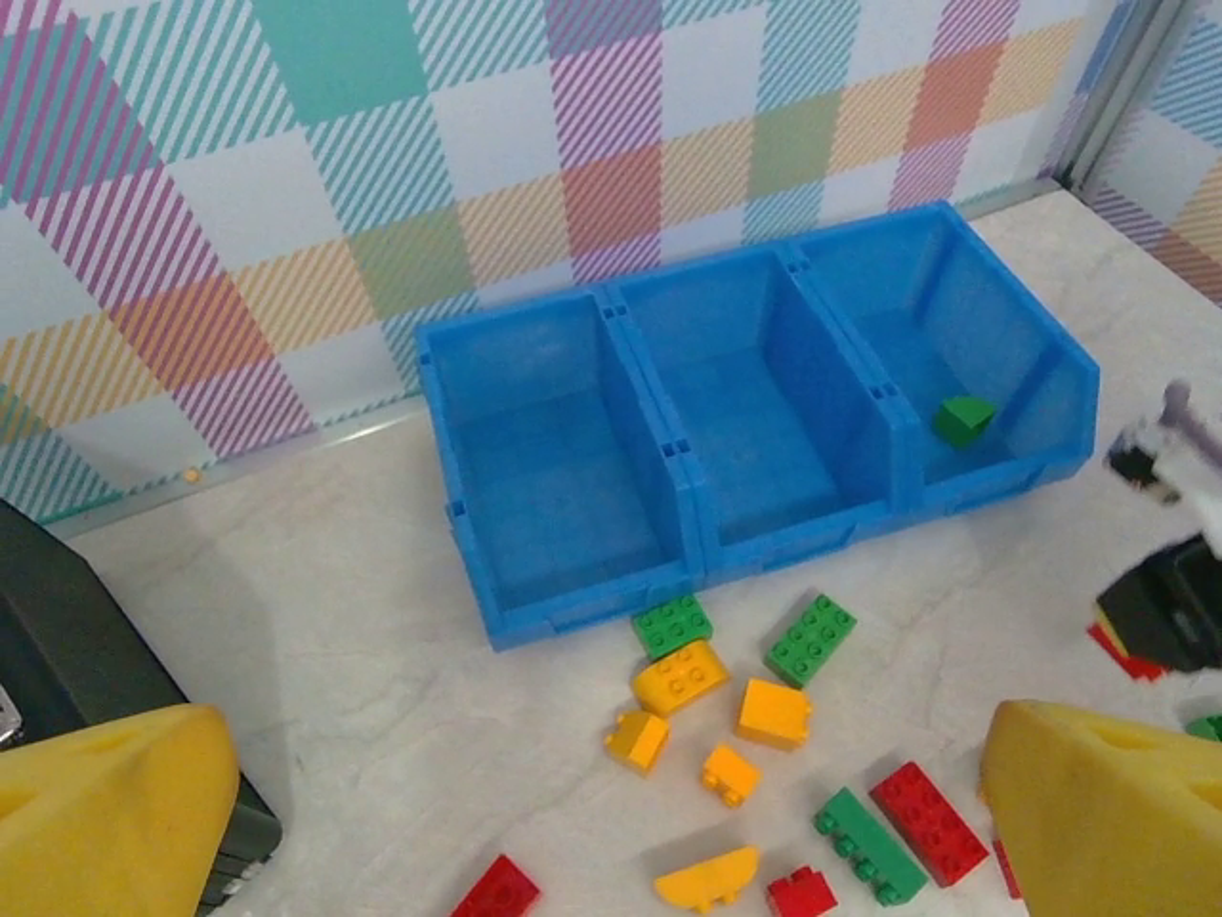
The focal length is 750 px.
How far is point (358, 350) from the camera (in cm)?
64.2
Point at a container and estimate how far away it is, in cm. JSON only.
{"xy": [575, 598], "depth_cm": 50.2}
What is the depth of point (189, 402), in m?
0.611
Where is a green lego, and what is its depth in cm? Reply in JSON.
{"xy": [965, 419], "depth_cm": 59.6}
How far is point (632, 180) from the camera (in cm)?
62.7
